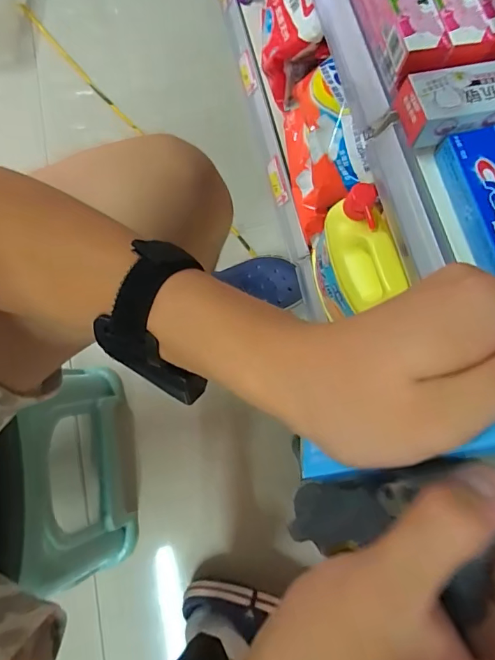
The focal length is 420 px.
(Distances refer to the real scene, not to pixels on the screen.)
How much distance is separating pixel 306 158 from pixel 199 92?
1.078 m

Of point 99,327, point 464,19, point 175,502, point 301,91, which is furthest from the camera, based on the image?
point 175,502

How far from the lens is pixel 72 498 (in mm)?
751

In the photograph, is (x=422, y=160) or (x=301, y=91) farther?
(x=301, y=91)

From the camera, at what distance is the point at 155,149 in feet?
0.995

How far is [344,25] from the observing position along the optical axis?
0.515 metres

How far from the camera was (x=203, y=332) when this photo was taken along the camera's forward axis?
0.196 metres

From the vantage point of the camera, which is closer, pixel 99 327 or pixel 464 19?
pixel 99 327

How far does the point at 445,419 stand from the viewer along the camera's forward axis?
0.143 m

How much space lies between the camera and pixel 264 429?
2.775 feet

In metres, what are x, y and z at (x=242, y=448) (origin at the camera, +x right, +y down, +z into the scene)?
(-0.008, 0.225, 0.847)

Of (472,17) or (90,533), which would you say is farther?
(90,533)

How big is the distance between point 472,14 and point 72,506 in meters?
0.835

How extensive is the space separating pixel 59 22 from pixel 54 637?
154.0 cm

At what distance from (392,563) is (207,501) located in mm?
728

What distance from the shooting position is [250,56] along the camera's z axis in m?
0.775

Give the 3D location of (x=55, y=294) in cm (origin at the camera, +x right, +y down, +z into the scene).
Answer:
(-10.4, -2.0, 23.1)

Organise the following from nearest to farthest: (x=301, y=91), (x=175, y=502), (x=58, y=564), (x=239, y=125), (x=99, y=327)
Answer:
(x=99, y=327) → (x=58, y=564) → (x=301, y=91) → (x=175, y=502) → (x=239, y=125)

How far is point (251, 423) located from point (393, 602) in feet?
2.343

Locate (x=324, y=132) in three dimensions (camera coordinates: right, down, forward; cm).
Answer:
(11.0, -28.1, 57.2)

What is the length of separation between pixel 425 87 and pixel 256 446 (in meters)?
0.682

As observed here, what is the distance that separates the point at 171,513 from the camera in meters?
0.819

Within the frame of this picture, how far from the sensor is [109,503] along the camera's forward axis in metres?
0.718
